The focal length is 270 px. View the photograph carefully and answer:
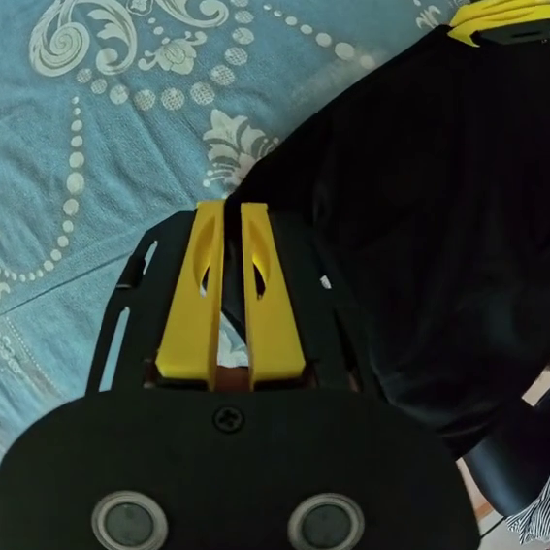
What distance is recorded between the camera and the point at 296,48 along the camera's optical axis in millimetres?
224

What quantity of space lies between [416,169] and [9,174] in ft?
1.531

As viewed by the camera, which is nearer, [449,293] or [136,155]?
[136,155]

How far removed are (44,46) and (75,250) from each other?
0.264 metres

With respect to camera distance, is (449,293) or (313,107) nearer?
(313,107)

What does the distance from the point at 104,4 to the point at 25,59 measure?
126 mm

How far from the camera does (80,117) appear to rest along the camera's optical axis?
205mm

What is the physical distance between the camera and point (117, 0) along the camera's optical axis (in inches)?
6.64

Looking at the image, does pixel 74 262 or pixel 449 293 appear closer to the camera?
pixel 74 262

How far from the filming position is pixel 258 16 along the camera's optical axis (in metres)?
0.206

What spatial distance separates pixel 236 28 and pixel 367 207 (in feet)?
0.770

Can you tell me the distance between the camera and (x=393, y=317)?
0.950 ft

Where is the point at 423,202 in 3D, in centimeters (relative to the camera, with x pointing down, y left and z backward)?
(-6.9, -16.1, -26.5)

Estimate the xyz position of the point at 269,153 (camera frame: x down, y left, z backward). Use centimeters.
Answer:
(-11.5, 0.3, -24.4)

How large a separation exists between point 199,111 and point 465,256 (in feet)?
1.102

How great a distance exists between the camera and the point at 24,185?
0.693ft

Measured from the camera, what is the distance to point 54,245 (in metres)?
0.235

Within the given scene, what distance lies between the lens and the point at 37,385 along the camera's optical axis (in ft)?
0.894

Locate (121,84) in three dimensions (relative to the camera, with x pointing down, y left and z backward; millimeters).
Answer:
(-192, 156, -204)

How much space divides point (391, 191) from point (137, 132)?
26.5 centimetres

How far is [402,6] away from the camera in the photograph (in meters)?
0.224
